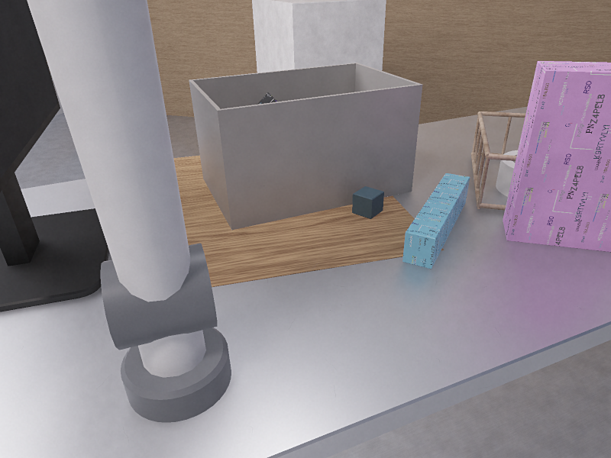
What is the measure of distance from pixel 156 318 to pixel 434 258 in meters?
0.352

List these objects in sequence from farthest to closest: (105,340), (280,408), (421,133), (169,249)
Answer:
(421,133) > (105,340) > (280,408) > (169,249)

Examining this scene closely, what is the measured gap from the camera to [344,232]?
2.078ft

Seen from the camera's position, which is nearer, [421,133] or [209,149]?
[209,149]

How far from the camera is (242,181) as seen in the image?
2.027ft

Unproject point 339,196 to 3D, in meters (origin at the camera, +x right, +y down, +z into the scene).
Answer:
(0.051, -0.049, 0.691)

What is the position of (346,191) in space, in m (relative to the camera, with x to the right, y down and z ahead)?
(0.062, -0.057, 0.692)

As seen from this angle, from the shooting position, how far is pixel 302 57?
2.066 m

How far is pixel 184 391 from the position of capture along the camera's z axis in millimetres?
360

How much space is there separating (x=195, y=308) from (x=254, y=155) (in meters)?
0.313

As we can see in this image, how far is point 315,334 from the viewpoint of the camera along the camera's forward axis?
0.459 metres

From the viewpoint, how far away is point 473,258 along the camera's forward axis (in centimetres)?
57.2

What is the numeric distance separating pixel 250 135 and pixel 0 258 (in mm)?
354

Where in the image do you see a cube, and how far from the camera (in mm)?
(367, 202), 654 mm

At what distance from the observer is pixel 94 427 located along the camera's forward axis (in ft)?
1.218

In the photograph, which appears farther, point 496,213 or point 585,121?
point 496,213

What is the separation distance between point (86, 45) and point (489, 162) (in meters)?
0.773

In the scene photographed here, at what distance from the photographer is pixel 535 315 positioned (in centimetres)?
47.7

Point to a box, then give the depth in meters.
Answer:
[435,221], 0.566 meters
